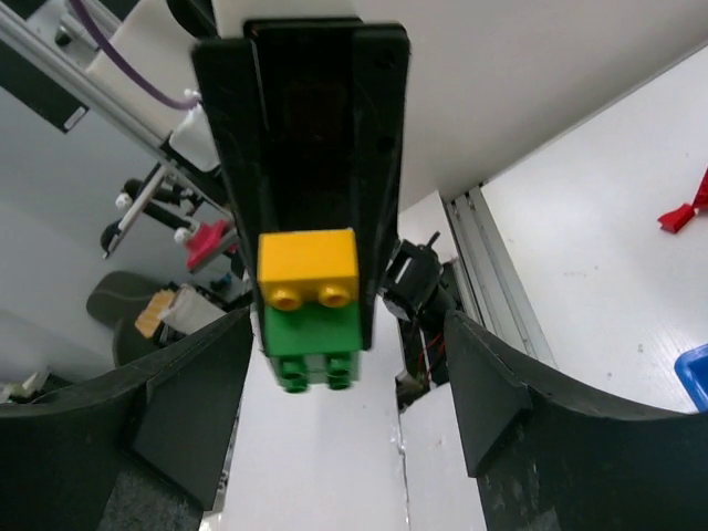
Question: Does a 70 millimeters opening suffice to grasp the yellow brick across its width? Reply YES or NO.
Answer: YES.

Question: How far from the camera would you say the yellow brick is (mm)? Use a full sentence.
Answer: The camera is separated from the yellow brick by 142 millimeters.

